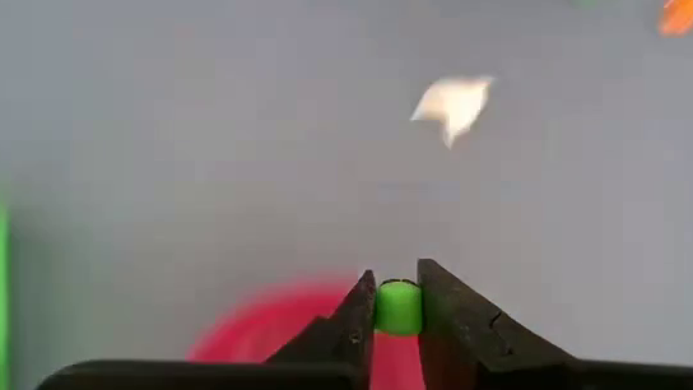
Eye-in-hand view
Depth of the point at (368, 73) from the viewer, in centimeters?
23.1 cm
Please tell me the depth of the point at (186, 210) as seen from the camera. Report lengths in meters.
0.199 m
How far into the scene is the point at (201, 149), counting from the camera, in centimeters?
20.7 cm
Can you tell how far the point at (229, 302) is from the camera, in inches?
7.5 in
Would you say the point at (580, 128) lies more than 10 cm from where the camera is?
yes
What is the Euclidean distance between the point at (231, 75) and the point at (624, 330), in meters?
0.251 m
